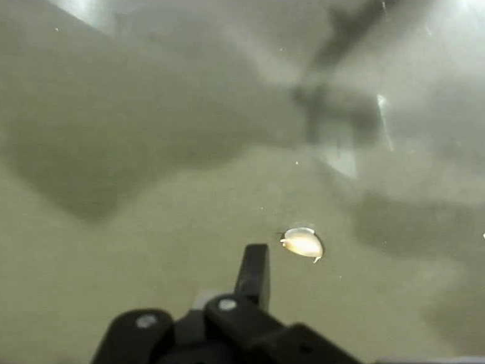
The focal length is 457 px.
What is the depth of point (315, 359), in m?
0.088
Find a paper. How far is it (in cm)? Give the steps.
Location: (305, 244)
Endpoints: (283, 232), (324, 251)
Size in pixels = sqrt((324 - 283)^2 + (251 - 232)^2) = 45 px
Real size: about 3.3 cm
Distance = focal length * real size / size in pixels = 457 * 3.3 / 45 = 33.5 cm
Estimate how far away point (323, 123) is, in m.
0.290
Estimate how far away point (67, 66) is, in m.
0.278
